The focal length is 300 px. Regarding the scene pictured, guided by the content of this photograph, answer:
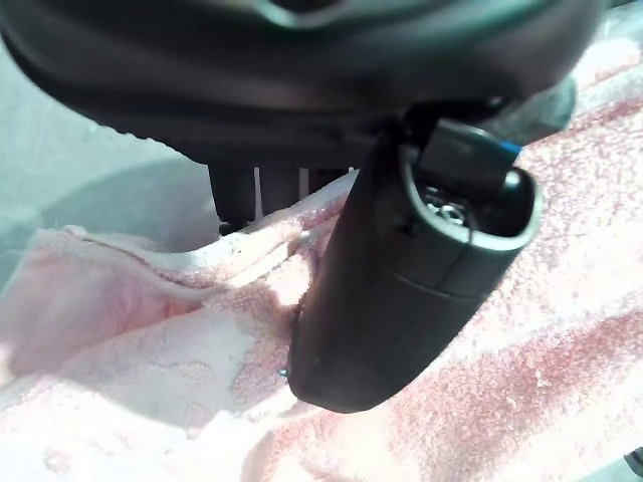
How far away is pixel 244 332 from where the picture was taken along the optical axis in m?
0.105

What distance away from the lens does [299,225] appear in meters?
0.098

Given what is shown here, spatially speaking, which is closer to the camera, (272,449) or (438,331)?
(438,331)

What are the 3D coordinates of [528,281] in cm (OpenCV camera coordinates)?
(6.8, 1.0, 10.1)

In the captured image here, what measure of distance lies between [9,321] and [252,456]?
0.387 ft

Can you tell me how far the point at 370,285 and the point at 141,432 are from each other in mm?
117

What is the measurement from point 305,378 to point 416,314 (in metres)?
0.042

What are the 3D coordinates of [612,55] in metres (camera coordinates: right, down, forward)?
(0.093, -0.064, 0.096)

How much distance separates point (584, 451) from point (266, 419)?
0.128 metres

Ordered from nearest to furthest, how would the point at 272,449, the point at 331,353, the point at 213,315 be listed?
the point at 331,353
the point at 213,315
the point at 272,449

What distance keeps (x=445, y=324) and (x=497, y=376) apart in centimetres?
7.3

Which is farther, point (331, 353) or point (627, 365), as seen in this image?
point (627, 365)

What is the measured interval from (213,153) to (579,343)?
0.137 meters

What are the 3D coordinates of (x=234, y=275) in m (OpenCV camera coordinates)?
(-0.029, 0.008, 0.100)

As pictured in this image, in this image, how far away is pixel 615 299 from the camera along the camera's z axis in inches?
4.08

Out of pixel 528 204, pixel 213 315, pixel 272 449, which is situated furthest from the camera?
pixel 272 449

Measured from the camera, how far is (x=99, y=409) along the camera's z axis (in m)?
0.114

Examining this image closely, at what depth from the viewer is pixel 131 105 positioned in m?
0.052

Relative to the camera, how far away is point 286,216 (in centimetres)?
9.7

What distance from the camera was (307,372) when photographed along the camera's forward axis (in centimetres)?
8.7

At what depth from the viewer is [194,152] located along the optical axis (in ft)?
0.216

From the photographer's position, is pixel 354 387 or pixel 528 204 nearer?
pixel 528 204

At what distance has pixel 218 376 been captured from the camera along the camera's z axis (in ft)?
0.360
